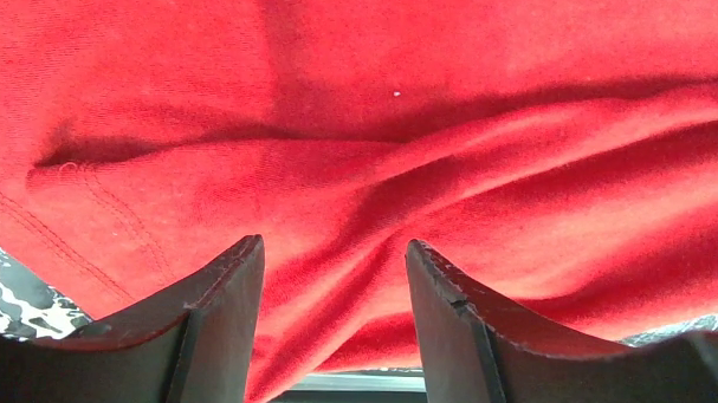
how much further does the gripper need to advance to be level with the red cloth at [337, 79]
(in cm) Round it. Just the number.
3
